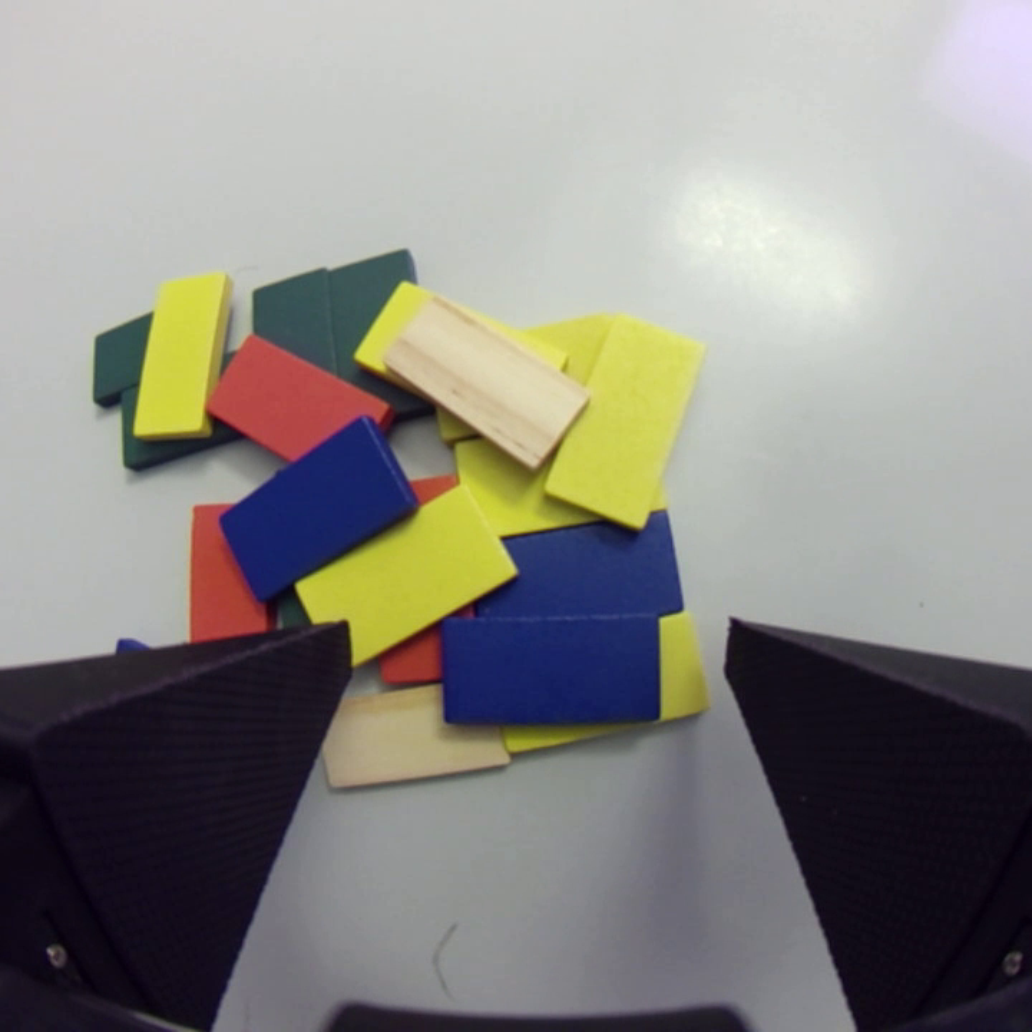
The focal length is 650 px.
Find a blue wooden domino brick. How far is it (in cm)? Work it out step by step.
Position in the image: (552, 668)
Opposite edges: (444, 672), (659, 668)
Apparent span = √((659 − 444)² + (672 − 668)²) = 215 px
Physical span ≈ 4.2 cm
Distance from the camera = focal length × physical span ÷ apparent span = 650 × 4.2 ÷ 215 = 12.7 cm
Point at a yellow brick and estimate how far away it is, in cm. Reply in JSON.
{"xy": [182, 360], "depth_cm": 14.0}
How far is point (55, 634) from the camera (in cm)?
14.0
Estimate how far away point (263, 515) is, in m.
0.128
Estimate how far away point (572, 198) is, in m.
0.155
